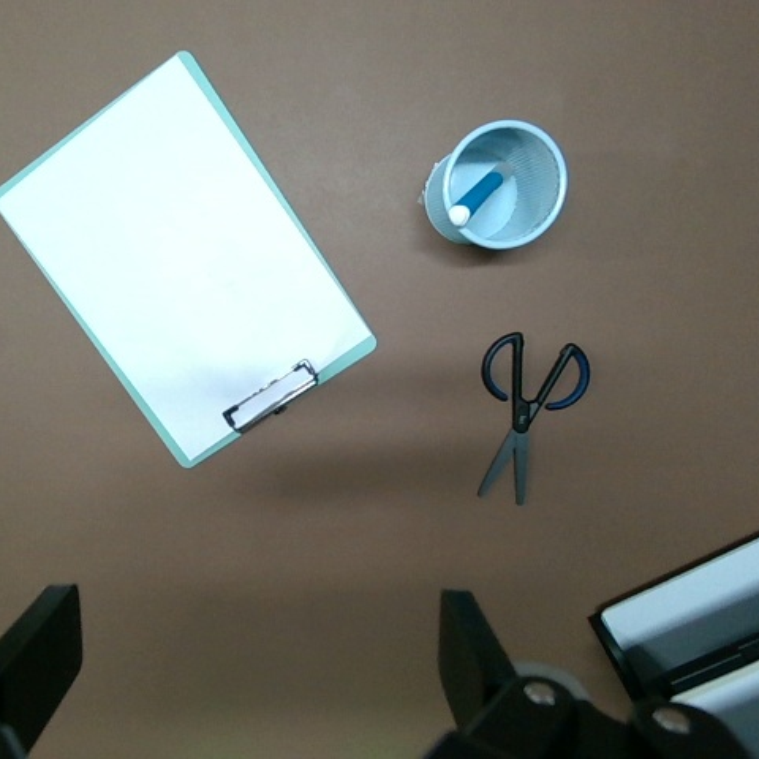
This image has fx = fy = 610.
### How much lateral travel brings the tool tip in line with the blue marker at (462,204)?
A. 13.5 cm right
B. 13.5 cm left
A

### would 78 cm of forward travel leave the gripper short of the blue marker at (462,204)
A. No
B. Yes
A

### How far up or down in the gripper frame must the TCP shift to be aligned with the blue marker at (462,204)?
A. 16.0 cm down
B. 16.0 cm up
B

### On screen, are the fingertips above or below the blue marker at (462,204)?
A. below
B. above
A

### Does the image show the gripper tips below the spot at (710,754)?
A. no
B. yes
A

